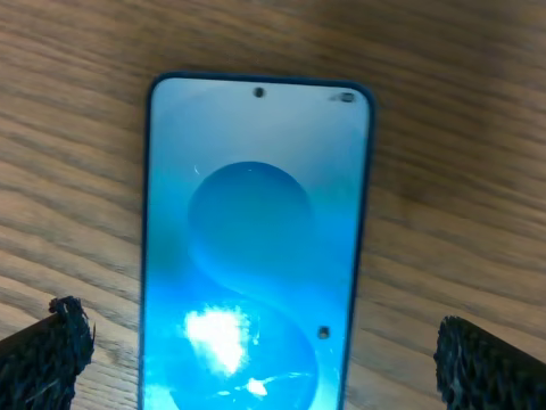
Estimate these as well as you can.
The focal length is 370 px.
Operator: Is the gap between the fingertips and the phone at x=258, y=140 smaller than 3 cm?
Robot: No
